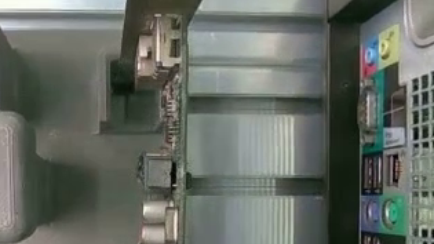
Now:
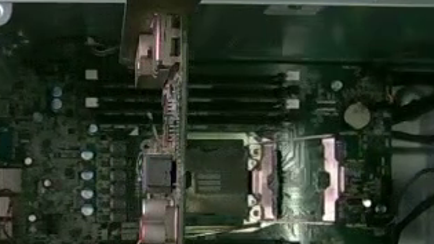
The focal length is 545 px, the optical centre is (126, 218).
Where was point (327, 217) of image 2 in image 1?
out of view
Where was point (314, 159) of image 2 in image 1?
out of view
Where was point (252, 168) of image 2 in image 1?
out of view
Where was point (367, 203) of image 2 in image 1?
out of view
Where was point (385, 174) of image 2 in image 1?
out of view
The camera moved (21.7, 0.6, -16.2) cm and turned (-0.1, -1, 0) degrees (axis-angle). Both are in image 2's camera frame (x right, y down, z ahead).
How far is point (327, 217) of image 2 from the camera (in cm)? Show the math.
Match in image 1: out of view, so can't triangulate
Depth by eye ≈ 36.6 cm
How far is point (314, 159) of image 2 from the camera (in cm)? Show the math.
Match in image 1: out of view, so can't triangulate
Depth by eye ≈ 41.1 cm
